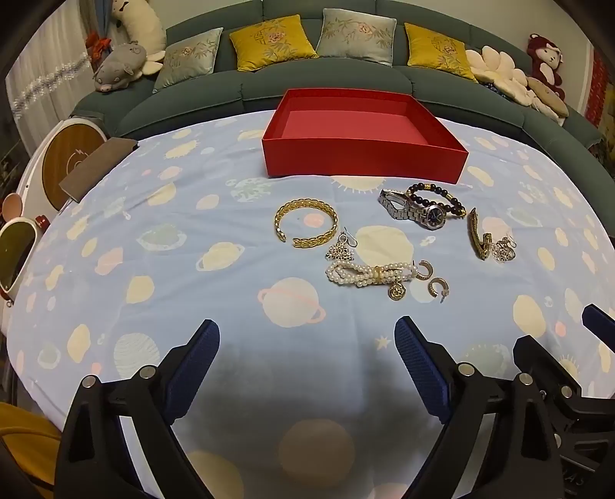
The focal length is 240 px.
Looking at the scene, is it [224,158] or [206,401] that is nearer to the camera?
[206,401]

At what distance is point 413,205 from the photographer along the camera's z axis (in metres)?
0.23

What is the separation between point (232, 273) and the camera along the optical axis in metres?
0.19

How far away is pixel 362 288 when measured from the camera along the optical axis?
178mm

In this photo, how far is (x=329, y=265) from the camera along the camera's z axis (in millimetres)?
190

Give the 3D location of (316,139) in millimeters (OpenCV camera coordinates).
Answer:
(7, -122, 224)

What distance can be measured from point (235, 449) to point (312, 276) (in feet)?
0.46

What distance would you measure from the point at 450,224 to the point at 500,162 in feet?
0.82

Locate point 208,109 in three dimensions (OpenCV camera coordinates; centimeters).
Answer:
(-41.8, -62.3, 79.0)

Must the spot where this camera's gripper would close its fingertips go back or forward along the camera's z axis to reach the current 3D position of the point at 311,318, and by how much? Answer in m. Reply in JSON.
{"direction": "forward", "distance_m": 0.035}

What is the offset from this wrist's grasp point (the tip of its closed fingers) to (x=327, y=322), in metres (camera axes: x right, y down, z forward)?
(0.013, 0.010, 0.033)

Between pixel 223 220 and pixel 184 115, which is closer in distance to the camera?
pixel 223 220

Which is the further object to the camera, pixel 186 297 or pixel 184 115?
pixel 184 115

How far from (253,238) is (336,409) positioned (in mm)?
157

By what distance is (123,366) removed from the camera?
138mm

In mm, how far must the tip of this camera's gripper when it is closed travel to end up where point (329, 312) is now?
40

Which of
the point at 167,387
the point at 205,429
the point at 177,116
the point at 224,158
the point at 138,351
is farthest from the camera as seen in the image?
the point at 177,116

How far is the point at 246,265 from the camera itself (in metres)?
0.20

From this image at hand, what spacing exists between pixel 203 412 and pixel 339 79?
1032 millimetres

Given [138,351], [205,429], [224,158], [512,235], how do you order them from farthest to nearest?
1. [224,158]
2. [512,235]
3. [138,351]
4. [205,429]

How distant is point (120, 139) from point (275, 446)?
0.69 m

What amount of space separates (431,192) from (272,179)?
188 mm

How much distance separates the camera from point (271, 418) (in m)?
0.12

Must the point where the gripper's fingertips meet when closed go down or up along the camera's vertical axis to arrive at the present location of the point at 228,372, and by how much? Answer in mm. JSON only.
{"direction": "down", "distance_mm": 44}

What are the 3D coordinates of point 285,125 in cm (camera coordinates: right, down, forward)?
(-3.9, -22.0, 35.0)

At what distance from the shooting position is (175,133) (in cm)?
41.0

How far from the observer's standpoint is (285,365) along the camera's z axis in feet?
0.48
